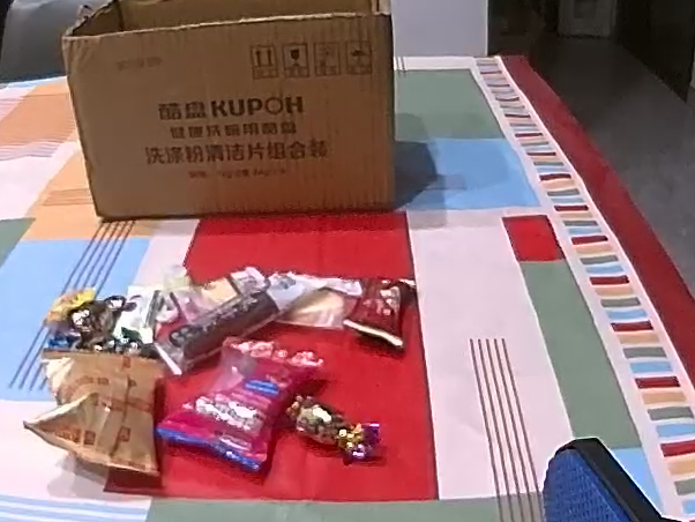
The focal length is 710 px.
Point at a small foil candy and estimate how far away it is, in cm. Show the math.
Pixel: (341, 427)
Endpoints: (293, 416), (378, 451)
Apparent size = √((378 - 293)² + (451 - 416)²) = 92 px
Physical size ≈ 4.4 cm
Depth = focal length · physical size / apparent size = 710 · 4.4 / 92 = 34.0 cm
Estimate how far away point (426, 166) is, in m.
0.59
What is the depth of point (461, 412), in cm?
34.5
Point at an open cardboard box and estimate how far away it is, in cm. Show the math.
Pixel: (237, 104)
Endpoints: (71, 104), (394, 91)
Apparent size = √((394 - 71)² + (104 - 91)²) = 323 px
Physical size ≈ 23.2 cm
Depth = focal length · physical size / apparent size = 710 · 23.2 / 323 = 51.0 cm
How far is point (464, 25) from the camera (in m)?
1.58
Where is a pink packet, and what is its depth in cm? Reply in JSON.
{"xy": [231, 416], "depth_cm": 33.4}
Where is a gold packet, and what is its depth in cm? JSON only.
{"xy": [104, 416], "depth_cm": 32.4}
